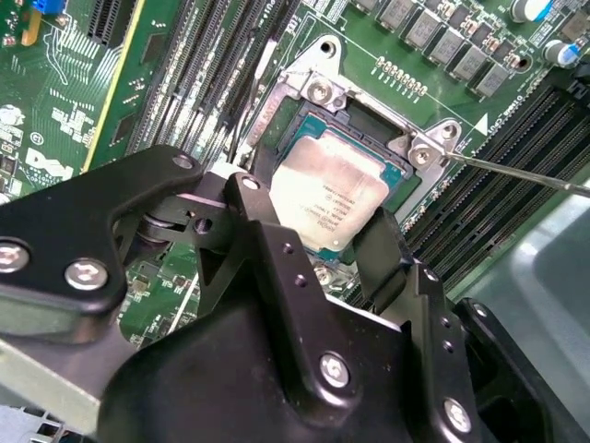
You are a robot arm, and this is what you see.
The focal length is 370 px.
Determine the distance from the spot at (238, 188) to the motherboard socket located at (369, 125). -> About 62 millimetres.
Measured from the camera, is the spot at (426, 347) farther than the spot at (309, 148)? -> No.
Which lies at a shorter distance from the camera: the motherboard socket located at (369, 125) or the spot at (391, 397)? -> The spot at (391, 397).
Work out how far the spot at (186, 19) is from the spot at (237, 89). -> About 27 millimetres.
Which is nearest the camera out of the spot at (238, 188) and the spot at (237, 89)? -> The spot at (238, 188).
Depth of the spot at (56, 276) from the viewer? -> About 59 millimetres.
